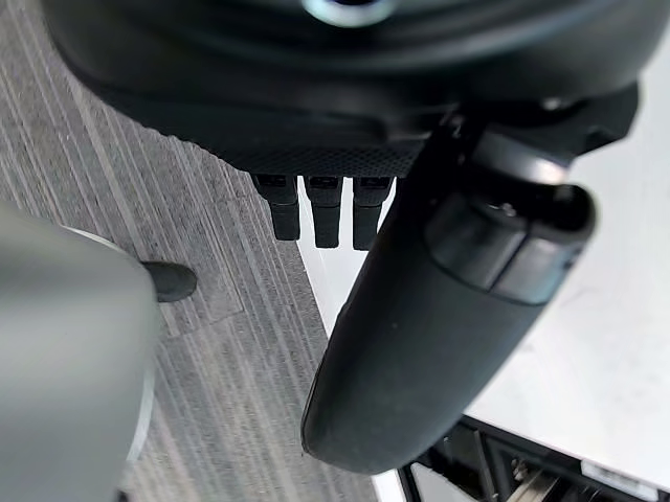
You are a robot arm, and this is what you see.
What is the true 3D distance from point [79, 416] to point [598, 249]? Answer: Somewhere around 13.6 in.
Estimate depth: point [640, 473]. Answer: It's roughly 10.6 in from the lens.
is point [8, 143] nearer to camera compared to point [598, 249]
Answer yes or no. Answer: No.
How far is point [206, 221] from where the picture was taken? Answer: Close to 24.3 in.
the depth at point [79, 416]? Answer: Depth: 5.6 in.
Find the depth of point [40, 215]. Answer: The camera is 19.4 in from point [40, 215].
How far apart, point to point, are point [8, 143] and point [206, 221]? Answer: My estimate is 12.1 in.
